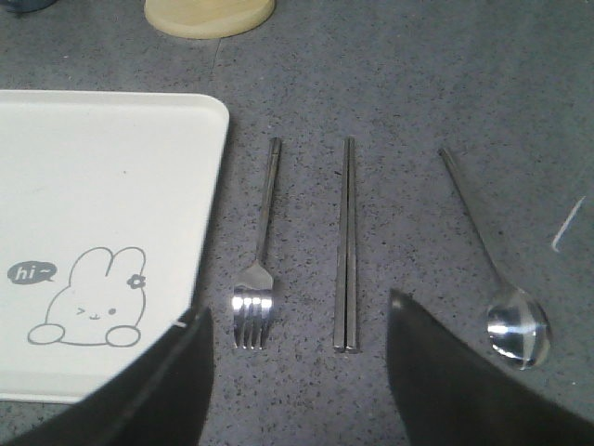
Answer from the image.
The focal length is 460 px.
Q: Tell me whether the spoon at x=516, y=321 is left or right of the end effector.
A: Right.
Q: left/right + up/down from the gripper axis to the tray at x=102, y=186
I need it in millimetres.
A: 153 mm to the left; 35 mm down.
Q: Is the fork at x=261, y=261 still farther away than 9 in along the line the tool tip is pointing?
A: No.
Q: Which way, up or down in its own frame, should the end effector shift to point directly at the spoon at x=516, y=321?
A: Down.
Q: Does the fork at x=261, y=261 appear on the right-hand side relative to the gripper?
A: No.
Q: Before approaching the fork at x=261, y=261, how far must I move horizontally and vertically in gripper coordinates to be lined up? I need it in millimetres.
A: 26 mm to the left; 66 mm down.
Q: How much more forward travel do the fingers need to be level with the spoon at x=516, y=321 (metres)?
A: 0.139 m.
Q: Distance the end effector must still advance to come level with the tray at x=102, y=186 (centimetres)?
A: 24.2 cm.
